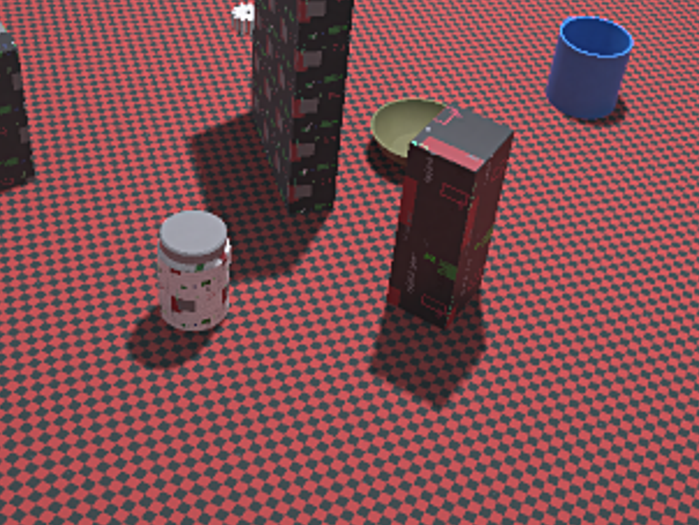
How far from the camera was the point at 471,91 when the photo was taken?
1.399 metres

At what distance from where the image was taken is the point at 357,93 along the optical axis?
1.376 metres

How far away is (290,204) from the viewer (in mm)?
1195

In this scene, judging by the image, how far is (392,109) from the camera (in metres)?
1.310

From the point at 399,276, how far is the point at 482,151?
172mm

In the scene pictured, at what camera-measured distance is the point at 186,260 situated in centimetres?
100.6

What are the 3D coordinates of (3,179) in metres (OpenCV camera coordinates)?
(-0.367, -0.089, 1.186)

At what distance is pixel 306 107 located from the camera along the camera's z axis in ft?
3.635

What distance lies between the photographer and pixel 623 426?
40.68 inches

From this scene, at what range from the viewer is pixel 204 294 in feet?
3.402

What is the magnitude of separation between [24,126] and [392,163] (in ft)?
1.341

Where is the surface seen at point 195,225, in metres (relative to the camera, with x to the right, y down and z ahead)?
(-0.142, -0.035, 1.028)

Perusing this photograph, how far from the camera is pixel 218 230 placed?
1.026 meters

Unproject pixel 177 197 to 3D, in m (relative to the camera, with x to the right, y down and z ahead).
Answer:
(-0.187, -0.071, 1.210)
